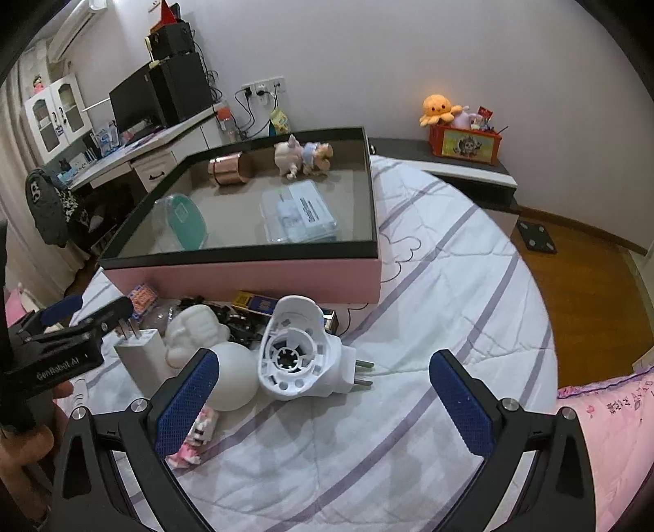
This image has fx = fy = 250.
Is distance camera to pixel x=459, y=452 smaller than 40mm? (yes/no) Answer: no
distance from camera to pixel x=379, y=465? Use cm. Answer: about 11.3cm
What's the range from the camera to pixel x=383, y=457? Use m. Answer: about 0.116m
